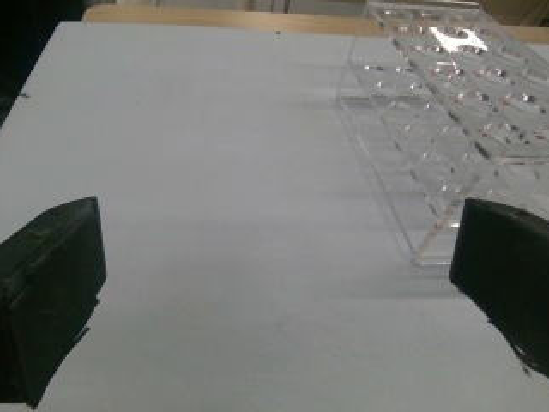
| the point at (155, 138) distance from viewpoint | 23cm |
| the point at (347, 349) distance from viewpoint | 16cm |
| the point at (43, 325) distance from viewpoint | 6cm |
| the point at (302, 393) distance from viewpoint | 14cm |
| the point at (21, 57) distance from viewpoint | 104cm |
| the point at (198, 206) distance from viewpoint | 20cm |
